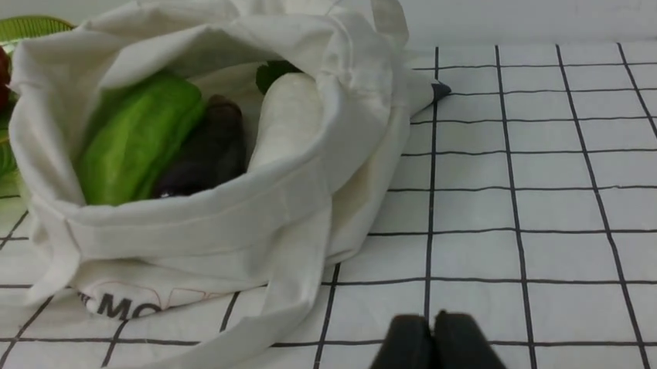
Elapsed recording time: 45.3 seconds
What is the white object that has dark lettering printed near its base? It is an open cloth bag.
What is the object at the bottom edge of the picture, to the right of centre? It is the dark tip of a gripper.
Given 20 cm, is pixel (249,268) nearer the camera than that? nope
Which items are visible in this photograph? A white cloth bag holding green, dark and pale produce-like items, a grid-patterned surface, and a dark gripper are visible.
Is pixel (221,242) at less than 48 cm from the camera? yep
How far from the bag at (209,235) is pixel (410,284)? I need it in centimetres. Reply in plain English. The estimated distance from the bag at (209,235) to pixel (410,284) is 10 cm.
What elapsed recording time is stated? 45.3 seconds
